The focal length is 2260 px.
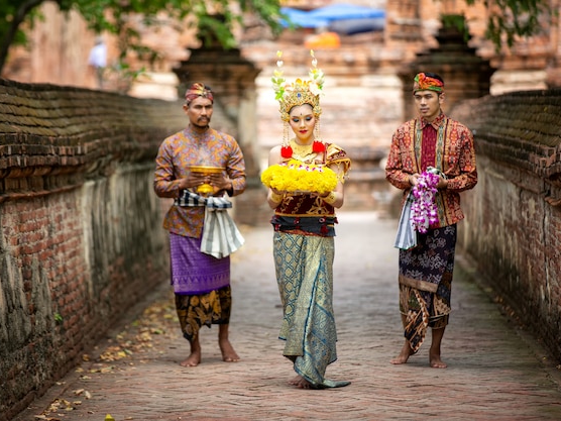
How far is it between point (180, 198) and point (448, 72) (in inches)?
704

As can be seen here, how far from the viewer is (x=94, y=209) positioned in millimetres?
18294

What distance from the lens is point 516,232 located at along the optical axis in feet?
61.3

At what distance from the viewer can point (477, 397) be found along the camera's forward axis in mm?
13183

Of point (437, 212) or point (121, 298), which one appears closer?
point (437, 212)

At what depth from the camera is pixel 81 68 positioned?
56.5 metres

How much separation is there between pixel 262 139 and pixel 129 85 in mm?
7294

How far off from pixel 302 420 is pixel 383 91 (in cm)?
4253

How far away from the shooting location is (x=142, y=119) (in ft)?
78.2

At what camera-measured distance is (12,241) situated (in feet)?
44.2

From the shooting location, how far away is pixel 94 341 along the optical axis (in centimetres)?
1714

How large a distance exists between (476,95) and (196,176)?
1795 centimetres

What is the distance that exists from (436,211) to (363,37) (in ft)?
170

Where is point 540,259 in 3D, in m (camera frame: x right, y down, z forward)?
(1.87, 0.36, 16.24)

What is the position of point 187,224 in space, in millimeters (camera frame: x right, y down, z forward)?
(-648, 98, 15699)

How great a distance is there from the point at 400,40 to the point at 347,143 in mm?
5946

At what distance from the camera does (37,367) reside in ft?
45.5

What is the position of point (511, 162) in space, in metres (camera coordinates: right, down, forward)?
(1.87, -0.39, 18.34)

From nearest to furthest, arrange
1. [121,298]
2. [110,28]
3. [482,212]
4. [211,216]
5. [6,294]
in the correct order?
[6,294] → [211,216] → [121,298] → [482,212] → [110,28]

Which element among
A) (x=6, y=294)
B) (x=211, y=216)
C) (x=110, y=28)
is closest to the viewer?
(x=6, y=294)

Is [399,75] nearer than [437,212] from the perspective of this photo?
No

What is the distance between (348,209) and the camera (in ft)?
145

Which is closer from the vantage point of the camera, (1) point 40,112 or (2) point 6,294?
(2) point 6,294
